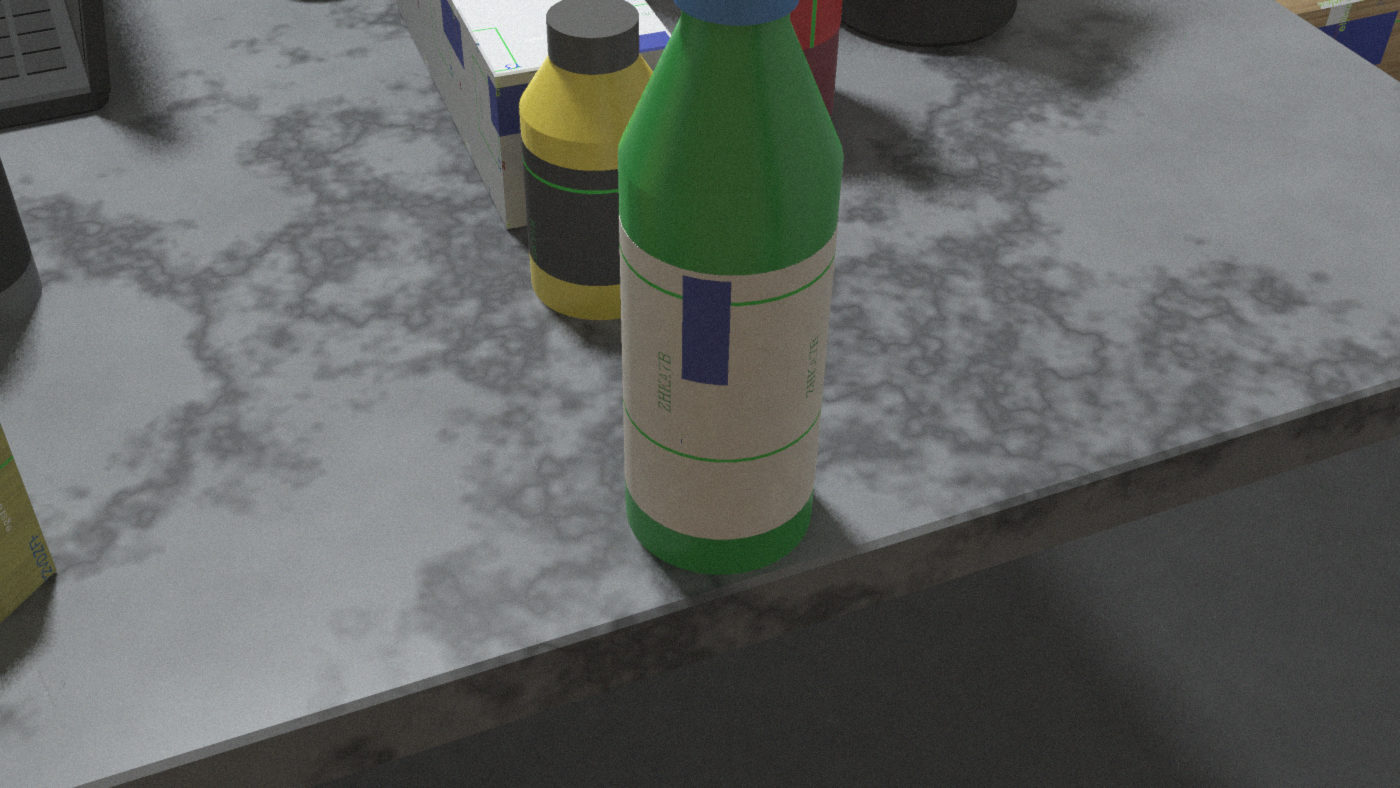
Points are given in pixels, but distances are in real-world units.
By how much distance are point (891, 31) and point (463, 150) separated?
20.6 centimetres

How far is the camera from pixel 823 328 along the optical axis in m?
0.408

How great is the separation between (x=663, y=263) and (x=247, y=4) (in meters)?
0.422

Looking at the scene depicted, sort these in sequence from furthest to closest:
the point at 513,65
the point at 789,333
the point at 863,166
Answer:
the point at 863,166 > the point at 513,65 > the point at 789,333

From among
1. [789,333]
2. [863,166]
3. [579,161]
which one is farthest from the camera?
[863,166]

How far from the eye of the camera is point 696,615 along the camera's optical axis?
443mm

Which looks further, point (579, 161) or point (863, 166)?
point (863, 166)

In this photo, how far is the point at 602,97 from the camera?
0.488 meters

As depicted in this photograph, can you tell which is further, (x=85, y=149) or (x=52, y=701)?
(x=85, y=149)

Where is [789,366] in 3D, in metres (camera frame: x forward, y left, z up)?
(0.401, -0.024, 0.007)

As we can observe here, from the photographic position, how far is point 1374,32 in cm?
216.4

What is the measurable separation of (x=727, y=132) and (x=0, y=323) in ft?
0.988

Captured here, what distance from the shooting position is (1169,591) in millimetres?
1587

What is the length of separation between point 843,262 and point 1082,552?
1.141m

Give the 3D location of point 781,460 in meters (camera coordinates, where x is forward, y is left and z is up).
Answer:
(0.423, -0.023, -0.019)

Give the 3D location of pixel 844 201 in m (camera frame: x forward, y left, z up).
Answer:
(0.598, -0.057, 0.076)

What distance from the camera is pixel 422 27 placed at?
66.0 centimetres

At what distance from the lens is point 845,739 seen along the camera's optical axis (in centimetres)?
143.8

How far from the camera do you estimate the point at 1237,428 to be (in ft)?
1.639

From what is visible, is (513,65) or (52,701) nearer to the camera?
(52,701)

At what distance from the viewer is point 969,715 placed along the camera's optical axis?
1.462 m

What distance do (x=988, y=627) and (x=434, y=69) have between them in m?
1.051

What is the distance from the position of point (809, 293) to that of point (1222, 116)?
1.117 ft
